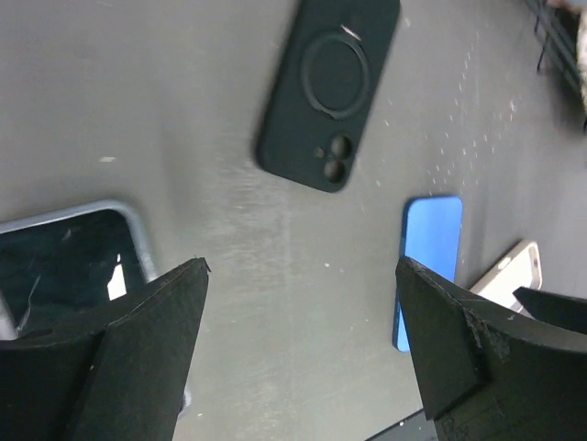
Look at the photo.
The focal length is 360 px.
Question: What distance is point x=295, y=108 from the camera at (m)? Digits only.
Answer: 0.233

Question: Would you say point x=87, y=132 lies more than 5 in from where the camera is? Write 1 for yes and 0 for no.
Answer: 1

